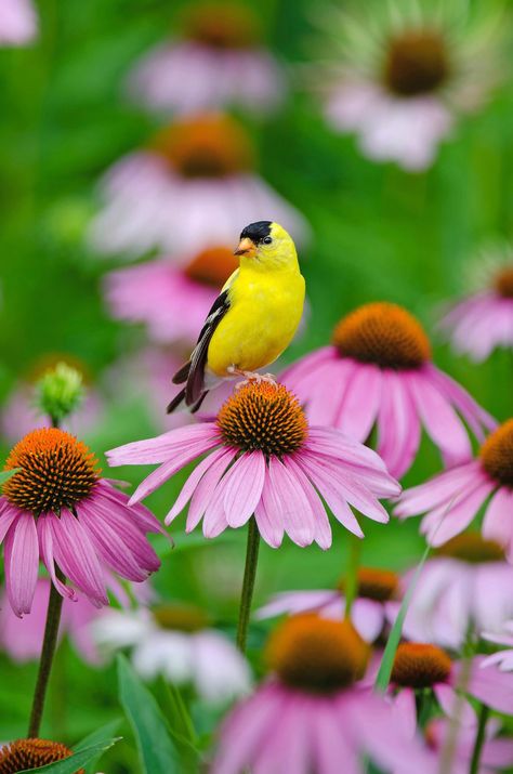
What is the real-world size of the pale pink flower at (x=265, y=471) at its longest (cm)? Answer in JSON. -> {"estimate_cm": 14.1}
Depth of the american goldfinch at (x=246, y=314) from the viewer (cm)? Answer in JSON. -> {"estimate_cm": 100.0}
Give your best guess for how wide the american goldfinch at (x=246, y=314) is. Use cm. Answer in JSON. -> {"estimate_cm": 4.2}
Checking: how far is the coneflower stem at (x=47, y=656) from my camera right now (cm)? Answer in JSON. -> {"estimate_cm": 94.6}
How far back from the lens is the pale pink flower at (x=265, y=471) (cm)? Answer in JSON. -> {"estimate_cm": 96.0}
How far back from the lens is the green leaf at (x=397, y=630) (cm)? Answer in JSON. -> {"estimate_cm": 91.6}
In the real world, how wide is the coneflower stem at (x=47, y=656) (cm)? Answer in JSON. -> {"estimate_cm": 0.5}
